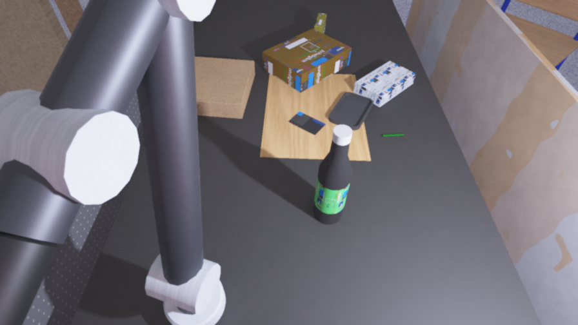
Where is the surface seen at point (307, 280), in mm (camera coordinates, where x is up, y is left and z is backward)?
(-212, -33, -603)

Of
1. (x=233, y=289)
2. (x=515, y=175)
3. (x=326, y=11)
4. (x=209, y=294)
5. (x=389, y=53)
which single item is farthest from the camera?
(x=326, y=11)

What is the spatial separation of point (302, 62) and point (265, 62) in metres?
0.125

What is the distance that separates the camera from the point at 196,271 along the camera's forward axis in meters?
0.459

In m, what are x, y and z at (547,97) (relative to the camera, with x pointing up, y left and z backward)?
(0.153, -0.611, -0.792)

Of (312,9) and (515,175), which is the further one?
(312,9)

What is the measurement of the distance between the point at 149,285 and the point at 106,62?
13.19 inches

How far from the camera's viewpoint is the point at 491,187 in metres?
1.000

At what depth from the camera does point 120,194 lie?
2.701 feet

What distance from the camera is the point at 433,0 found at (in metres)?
1.429

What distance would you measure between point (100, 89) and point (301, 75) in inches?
28.54

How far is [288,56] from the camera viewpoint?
0.986 metres

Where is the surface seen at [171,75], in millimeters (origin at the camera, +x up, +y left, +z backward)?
(78, 106, -302)

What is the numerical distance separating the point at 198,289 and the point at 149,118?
0.823 ft

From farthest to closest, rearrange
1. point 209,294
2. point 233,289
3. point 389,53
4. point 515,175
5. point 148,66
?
point 389,53, point 515,175, point 233,289, point 209,294, point 148,66

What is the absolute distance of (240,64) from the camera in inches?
38.58

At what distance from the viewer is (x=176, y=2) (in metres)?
0.255

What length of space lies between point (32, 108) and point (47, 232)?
89 millimetres

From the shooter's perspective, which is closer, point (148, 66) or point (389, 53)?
point (148, 66)

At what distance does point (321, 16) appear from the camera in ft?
3.767

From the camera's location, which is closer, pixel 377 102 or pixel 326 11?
pixel 377 102

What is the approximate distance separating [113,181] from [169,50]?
12.0 centimetres

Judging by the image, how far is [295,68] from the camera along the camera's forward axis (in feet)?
3.095
